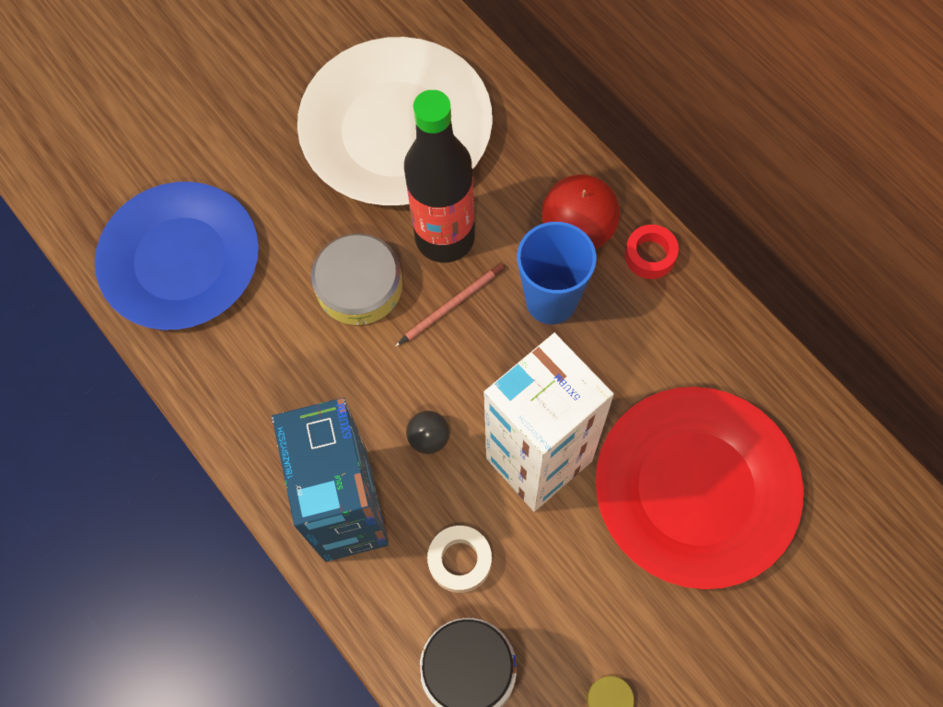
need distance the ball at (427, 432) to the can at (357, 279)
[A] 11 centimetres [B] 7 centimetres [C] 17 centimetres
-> [C] 17 centimetres
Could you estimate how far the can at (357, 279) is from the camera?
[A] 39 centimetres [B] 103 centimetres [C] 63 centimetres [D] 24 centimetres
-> [B] 103 centimetres
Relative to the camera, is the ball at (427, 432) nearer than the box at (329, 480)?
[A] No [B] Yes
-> [A] No
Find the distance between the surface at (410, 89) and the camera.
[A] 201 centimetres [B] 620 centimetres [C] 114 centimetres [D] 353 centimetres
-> [C] 114 centimetres
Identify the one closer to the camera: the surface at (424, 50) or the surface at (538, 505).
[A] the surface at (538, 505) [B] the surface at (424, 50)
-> [A] the surface at (538, 505)
